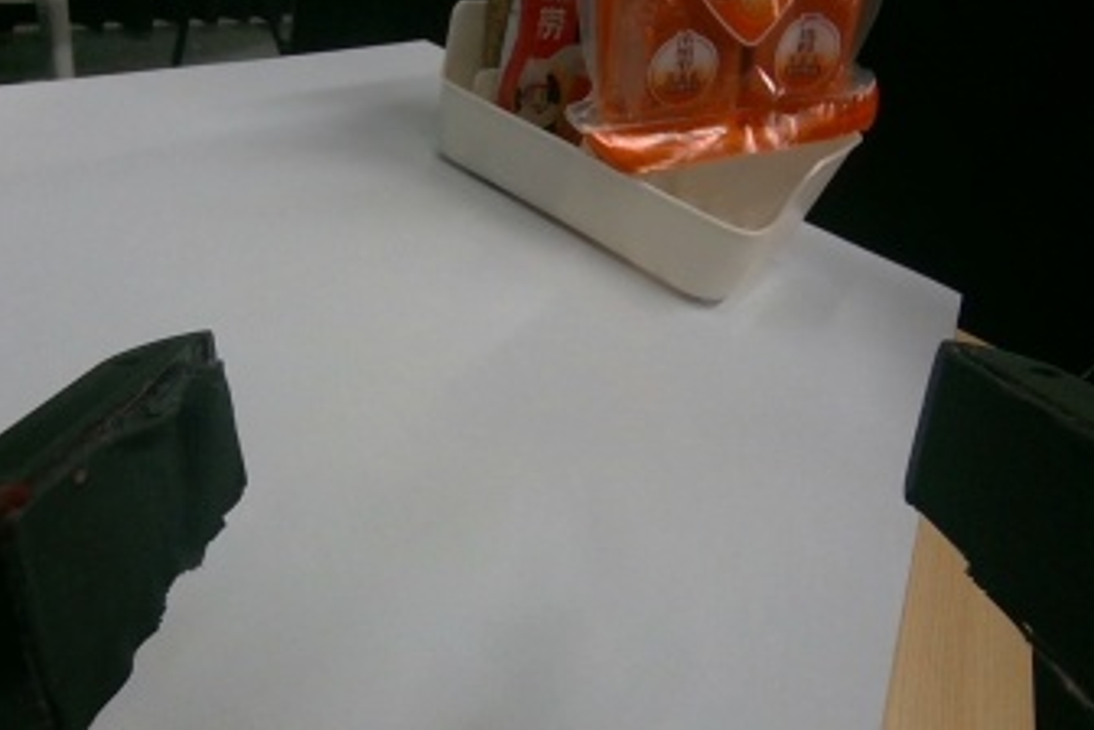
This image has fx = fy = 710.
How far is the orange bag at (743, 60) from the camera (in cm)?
37.7
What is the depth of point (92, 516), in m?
0.06
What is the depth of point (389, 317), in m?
0.31
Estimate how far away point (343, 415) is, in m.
0.26
